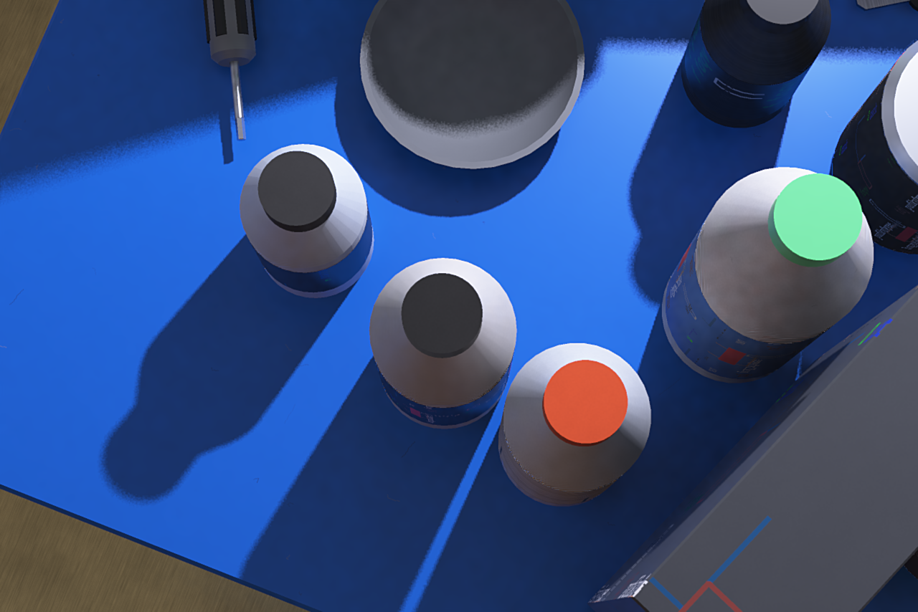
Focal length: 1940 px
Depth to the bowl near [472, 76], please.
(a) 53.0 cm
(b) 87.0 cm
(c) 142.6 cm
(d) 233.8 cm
b
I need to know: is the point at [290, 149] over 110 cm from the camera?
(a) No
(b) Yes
a
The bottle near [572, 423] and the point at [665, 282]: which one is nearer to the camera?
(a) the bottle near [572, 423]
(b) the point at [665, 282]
a
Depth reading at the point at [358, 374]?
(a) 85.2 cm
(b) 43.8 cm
a
